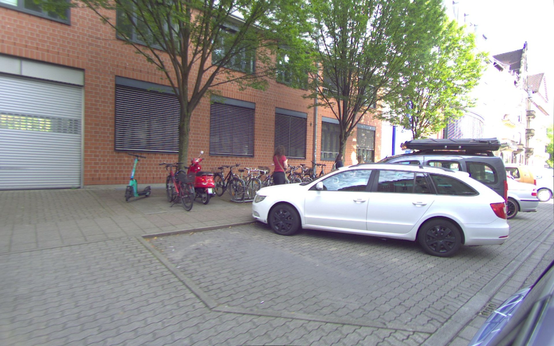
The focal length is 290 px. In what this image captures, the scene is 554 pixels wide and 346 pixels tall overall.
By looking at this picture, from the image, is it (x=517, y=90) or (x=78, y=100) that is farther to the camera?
(x=517, y=90)

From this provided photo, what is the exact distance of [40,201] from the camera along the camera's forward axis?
275 inches

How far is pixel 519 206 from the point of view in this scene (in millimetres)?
8344

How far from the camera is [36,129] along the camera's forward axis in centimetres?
871

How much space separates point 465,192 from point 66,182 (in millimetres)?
10792

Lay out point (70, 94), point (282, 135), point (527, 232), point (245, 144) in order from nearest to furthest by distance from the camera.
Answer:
point (527, 232)
point (70, 94)
point (245, 144)
point (282, 135)

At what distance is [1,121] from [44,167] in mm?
1577

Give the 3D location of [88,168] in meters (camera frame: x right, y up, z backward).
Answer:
(-6.07, 0.04, -9.42)

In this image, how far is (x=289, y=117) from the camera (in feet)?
50.2

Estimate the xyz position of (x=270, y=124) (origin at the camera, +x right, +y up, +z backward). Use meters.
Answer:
(-0.15, 2.19, -14.33)

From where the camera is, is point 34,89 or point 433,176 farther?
point 34,89

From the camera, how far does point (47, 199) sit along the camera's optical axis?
7.34m

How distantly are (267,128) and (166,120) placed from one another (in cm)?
491

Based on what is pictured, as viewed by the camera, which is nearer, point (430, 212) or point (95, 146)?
point (430, 212)

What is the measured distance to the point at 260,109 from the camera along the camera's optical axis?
1393 cm

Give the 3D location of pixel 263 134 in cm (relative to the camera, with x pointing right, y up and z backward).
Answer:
(-47, 166, -1407)

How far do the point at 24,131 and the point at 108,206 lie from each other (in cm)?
422

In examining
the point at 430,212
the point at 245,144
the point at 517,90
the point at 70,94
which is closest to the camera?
the point at 430,212

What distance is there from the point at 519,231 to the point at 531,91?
72.8 metres

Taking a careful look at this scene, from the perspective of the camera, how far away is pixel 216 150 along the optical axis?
12513mm

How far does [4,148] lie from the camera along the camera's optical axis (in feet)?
27.1

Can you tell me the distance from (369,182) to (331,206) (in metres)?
0.80

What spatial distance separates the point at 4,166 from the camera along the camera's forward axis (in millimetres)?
8278
